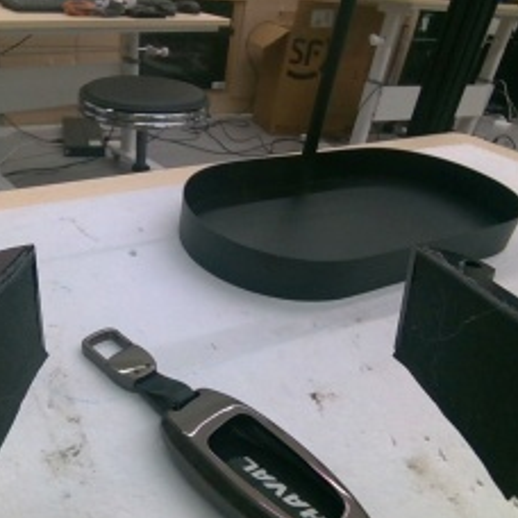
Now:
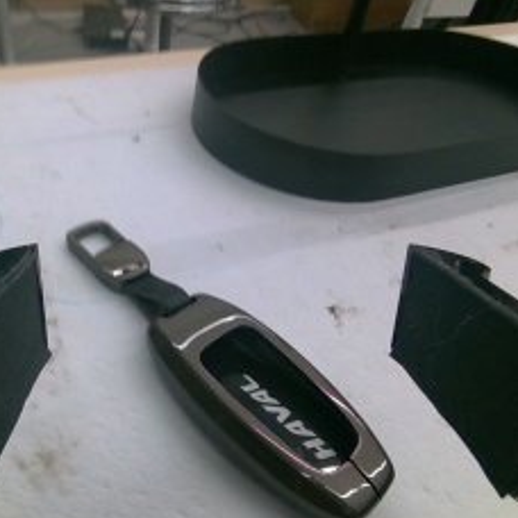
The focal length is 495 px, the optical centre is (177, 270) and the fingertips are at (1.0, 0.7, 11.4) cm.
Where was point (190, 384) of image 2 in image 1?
[201, 466]
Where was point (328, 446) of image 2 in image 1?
[321, 514]
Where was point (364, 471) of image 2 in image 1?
out of view
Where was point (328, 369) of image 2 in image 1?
[315, 447]
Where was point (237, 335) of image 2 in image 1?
[236, 422]
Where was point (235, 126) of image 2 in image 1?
[216, 237]
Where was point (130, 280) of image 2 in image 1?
[140, 380]
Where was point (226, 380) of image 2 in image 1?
[230, 462]
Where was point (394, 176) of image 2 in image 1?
[357, 274]
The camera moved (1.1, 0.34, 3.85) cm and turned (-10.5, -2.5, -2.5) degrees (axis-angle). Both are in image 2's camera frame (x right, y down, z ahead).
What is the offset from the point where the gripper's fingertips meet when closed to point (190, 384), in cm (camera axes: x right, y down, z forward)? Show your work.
Same point in image 1: (201, 466)
Lens distortion: small
With the camera's turn undone = (201, 466) rotated by (10.5, 2.5, 2.5) degrees = (215, 369)
Shift in x = 215 − 190 = 25 px
Pixels from centre = 215 − 177 = 38 px
Depth = (focal length × move right − pixels from centre × move ahead) / shift = (495 × 1.1 − 38 × 3.85) / 25 = (544.5 − 146.3) / 25 = 398.2 / 25 = 15.9 cm
Right of the camera = (x − centre x) × depth / focal length = (190 − 177) × 15.9 / 495 = 0.4 cm
Down from the camera = (y − centre y) × depth / focal length = (384 − 270) × 15.9 / 495 = 3.7 cm
Offset = (right, down, depth) − fingertips = (0.4, 3.7, 15.9) − (1.0, 0.7, 11.4) = (-0.6, 3.0, 4.5) cm
Between the fingers? no
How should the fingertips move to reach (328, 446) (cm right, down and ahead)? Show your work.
Same point in image 1: (321, 514)
Lens distortion: small
With the camera's turn undone = (321, 514) rotated by (10.5, 2.5, 2.5) degrees = (325, 418)
Shift in y = 418 − 446 = -28 px
Pixels from centre = 418 − 270 = 148 px
Depth = (focal length × move down − pixels from centre × move ahead) / shift = (495 × 0.34 − 148 × 3.85) / (-28) = (168.3 − 569.8) / (-28) = -401.5 / (-28) = 14.3 cm
Right of the camera = (x − centre x) × depth / focal length = (328 − 177) × 14.3 / 495 = 4.4 cm
Down from the camera = (y − centre y) × depth / focal length = (446 − 270) × 14.3 / 495 = 5.1 cm
Offset = (right, down, depth) − fingertips = (4.4, 5.1, 14.3) − (1.0, 0.7, 11.4) = (3.4, 4.4, 2.9) cm
Between the fingers? no
